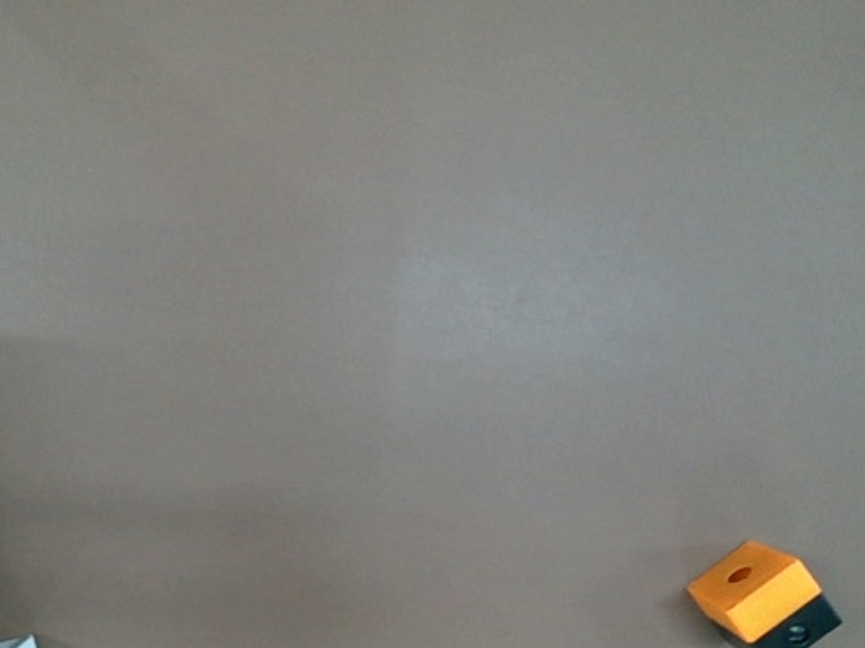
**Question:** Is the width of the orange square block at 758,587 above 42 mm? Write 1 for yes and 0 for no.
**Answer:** 1

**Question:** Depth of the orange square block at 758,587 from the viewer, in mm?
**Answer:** 598 mm.

